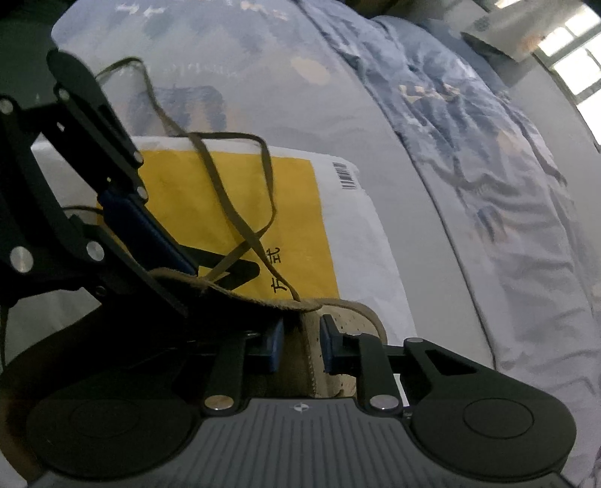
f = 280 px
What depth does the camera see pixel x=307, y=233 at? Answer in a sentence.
Pixel x=307, y=233 has a depth from the camera of 9.6 in.
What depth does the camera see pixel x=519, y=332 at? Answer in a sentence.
Pixel x=519, y=332 has a depth from the camera of 17.8 in.
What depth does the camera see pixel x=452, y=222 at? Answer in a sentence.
Pixel x=452, y=222 has a depth from the camera of 17.1 in.
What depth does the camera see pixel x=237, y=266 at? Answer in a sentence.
Pixel x=237, y=266 has a depth from the camera of 8.1 in.
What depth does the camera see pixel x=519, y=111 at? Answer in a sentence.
Pixel x=519, y=111 has a depth from the camera of 27.3 in.
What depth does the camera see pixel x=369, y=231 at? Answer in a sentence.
Pixel x=369, y=231 has a depth from the camera of 10.6 in.
